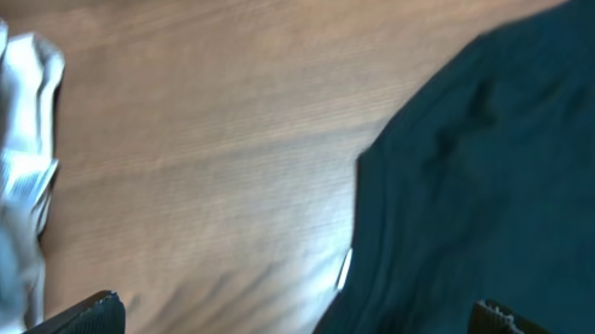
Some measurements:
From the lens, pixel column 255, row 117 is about 31 cm away.
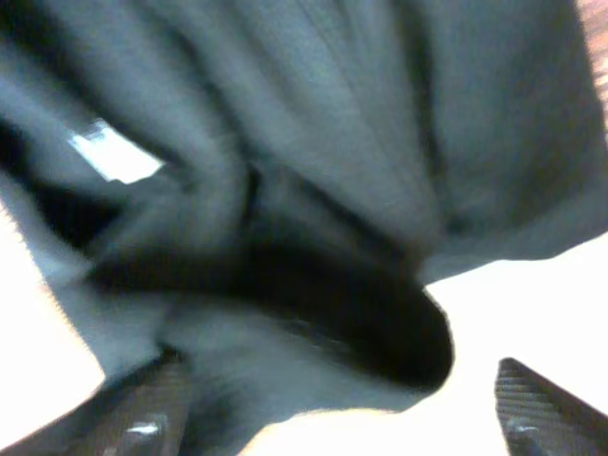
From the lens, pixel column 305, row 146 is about 12 cm away.
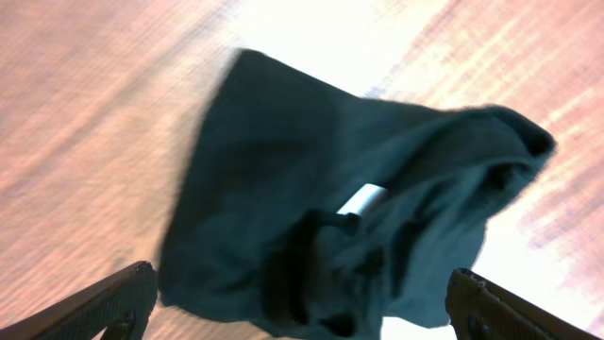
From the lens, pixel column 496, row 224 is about 24 cm away.
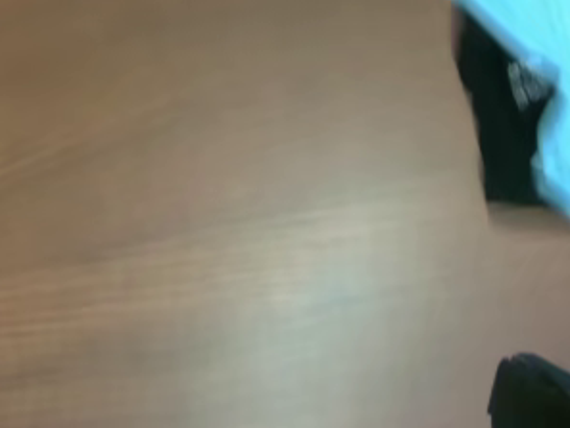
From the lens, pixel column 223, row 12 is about 54 cm away.
